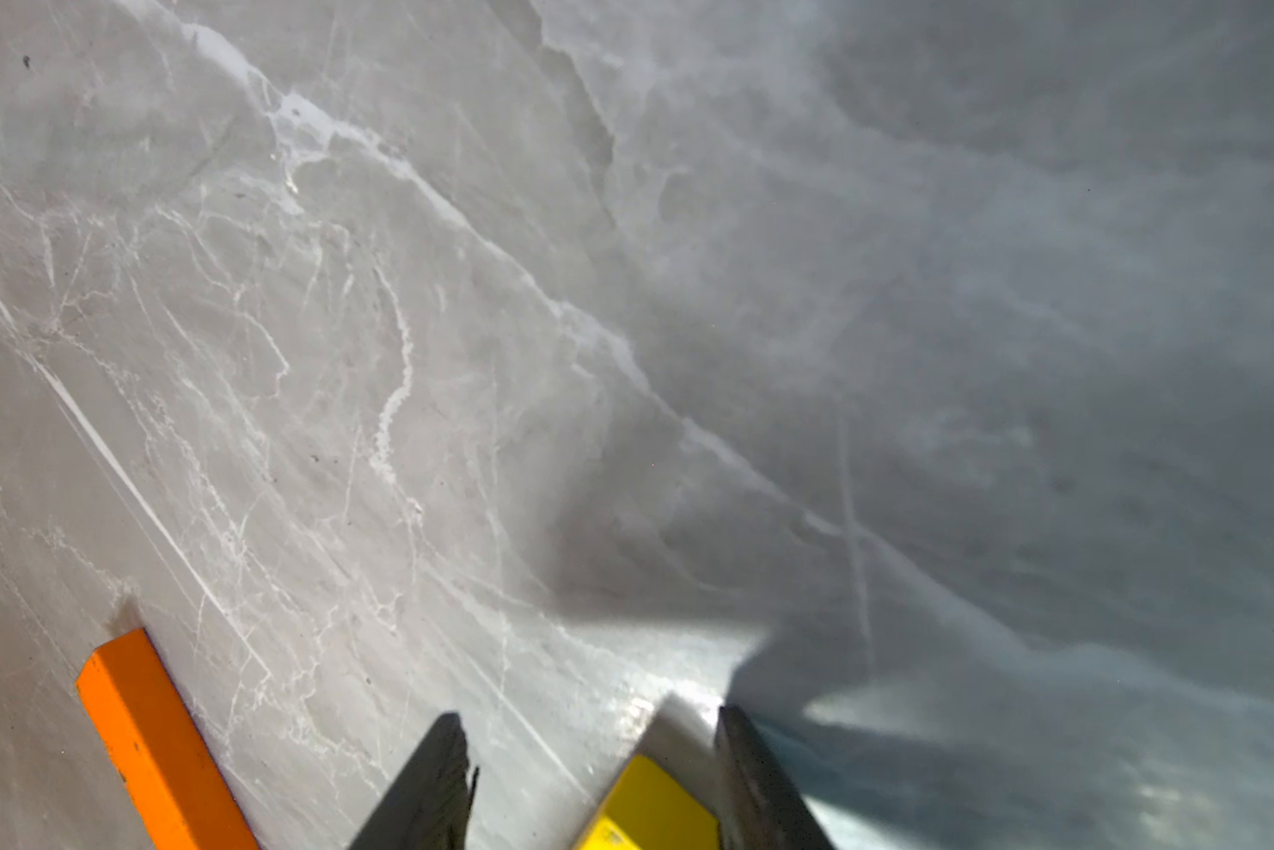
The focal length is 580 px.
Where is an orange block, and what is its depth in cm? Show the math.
Pixel: (155, 744)
Edges: (132, 800), (212, 759)
Size in the image = √((212 - 132)² + (800 - 759)²) = 90 px
Actual size ≈ 2.9 cm
Depth = focal length · actual size / size in the image = 580 · 2.9 / 90 = 18.7 cm
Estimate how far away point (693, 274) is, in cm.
8.5
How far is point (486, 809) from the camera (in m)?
0.130
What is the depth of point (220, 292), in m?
0.139
